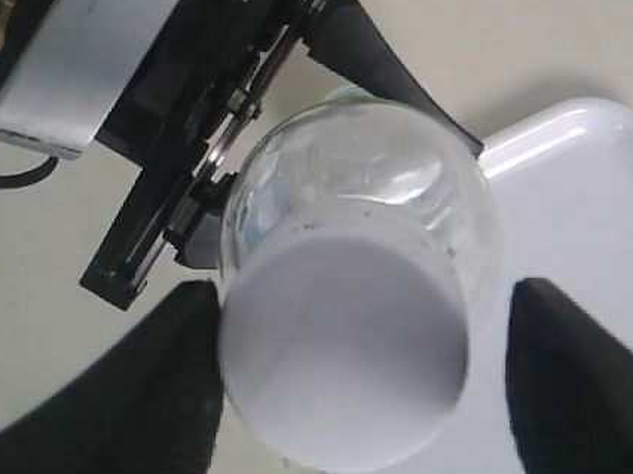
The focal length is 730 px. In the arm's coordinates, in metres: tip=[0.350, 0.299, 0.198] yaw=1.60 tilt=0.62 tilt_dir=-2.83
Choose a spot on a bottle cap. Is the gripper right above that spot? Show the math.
Bottle cap: pixel (343, 354)
Spot straight below the gripper: (368, 337)
Error right in the picture ≈ 0.000 m
Error up in the picture ≈ -0.001 m
Picture right, in the arm's axes = (cos(yaw), sin(yaw)) = (cos(1.60), sin(1.60)) = (-0.029, 1.000)
Picture up, in the arm's axes = (-sin(yaw), cos(yaw)) = (-1.000, -0.029)
Move = error right × picture right + error up × picture up = 0.000 × (-0.029, 1.000) + (-0.001) × (-1.000, -0.029) = (0.001, 0.000) m
Target = tip + move = (0.350, 0.299) + (0.001, 0.000) = (0.351, 0.299) m
Length of the move = √(0.001² + 0.000²) = 0.001 m
Lined up (within 0.02 m)? 0.001 < 0.02, so yes
